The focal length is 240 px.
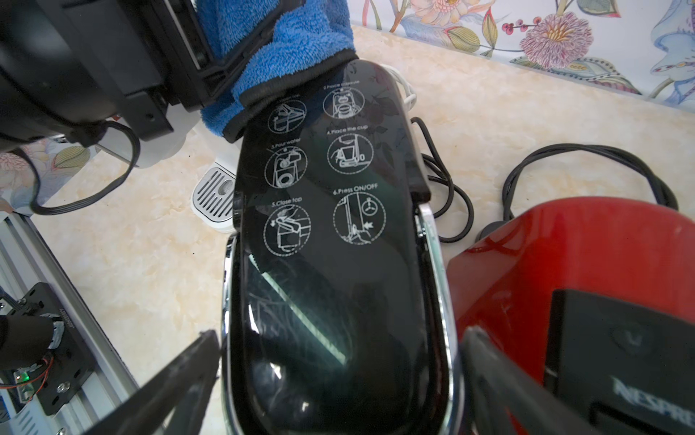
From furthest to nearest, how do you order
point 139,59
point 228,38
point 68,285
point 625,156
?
point 68,285, point 625,156, point 228,38, point 139,59

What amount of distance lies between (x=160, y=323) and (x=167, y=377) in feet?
1.211

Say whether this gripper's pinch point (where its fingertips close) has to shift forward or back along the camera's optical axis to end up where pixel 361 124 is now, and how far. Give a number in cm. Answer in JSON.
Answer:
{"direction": "forward", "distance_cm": 2.6}

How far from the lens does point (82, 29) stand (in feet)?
0.276

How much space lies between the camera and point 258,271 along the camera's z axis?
10.2 cm

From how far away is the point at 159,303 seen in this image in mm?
364

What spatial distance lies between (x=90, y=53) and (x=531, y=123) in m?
0.482

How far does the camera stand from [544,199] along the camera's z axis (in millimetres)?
325

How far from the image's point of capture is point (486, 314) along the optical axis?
0.172m

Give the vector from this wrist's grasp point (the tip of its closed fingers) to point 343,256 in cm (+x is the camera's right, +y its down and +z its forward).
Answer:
(0.1, -3.3, 0.4)

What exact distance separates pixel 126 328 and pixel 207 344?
0.398m

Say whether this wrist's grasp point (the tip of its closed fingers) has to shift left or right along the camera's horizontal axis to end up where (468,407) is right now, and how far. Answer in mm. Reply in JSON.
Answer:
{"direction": "right", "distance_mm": 45}

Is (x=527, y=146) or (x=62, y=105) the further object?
(x=527, y=146)

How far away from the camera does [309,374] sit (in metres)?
0.087

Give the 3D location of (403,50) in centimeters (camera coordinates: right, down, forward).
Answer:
(12.7, -28.9, 47.7)

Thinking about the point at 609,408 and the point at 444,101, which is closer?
the point at 609,408

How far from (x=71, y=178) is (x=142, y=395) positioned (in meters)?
0.679

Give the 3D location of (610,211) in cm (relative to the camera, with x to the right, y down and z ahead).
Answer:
(14.7, 0.2, 13.1)

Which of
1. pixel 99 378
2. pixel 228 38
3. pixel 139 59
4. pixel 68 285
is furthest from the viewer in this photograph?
pixel 68 285

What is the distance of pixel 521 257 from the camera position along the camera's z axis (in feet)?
0.512

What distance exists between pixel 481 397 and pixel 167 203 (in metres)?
0.506

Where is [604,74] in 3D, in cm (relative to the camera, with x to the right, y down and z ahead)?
(42.7, -19.9, 38.9)

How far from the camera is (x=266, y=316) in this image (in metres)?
0.095

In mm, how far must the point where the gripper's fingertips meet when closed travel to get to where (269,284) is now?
37

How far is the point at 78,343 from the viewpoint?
0.351 m

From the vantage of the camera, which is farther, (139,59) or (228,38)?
(228,38)

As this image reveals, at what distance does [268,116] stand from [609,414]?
0.195 meters
